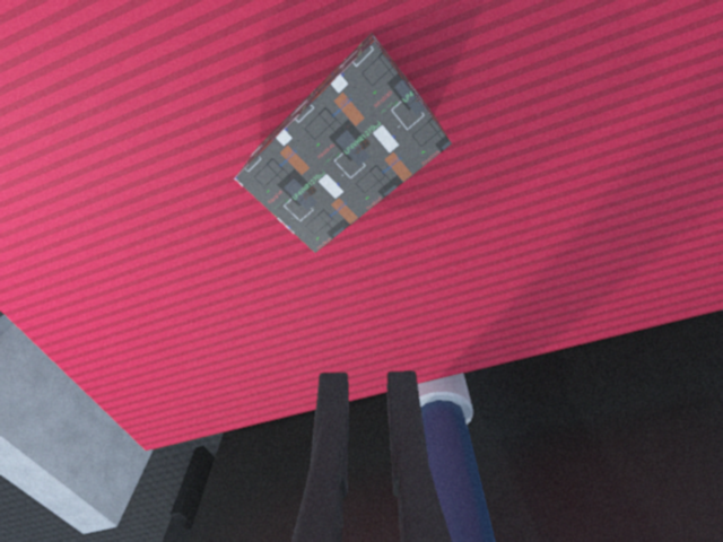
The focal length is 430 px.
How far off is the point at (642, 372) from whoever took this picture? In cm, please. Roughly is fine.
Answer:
I'd say 65 centimetres.
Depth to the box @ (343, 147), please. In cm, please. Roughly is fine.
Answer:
Estimated at 31 centimetres.
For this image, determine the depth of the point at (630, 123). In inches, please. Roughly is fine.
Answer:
15 inches from the camera.
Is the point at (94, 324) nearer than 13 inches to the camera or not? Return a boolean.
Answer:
False
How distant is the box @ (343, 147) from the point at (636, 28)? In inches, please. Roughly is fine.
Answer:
About 10 inches apart.
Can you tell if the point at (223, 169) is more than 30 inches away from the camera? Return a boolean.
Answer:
False
